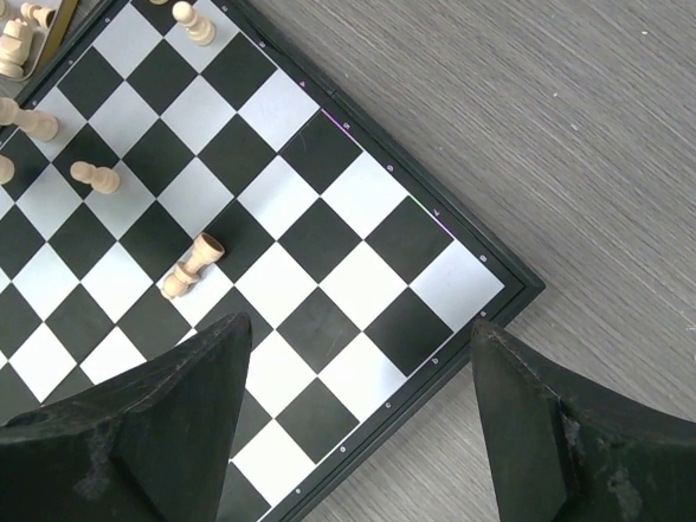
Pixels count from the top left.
Question: If each half of the frame held a separate inventory, which half's inventory, right or left, would contain the toppled pawn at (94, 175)?
Answer: Left

Question: As a diptych made by cutting this image in two, which panel omits the dozen pale beige wooden chessmen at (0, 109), right or left?
Answer: Right

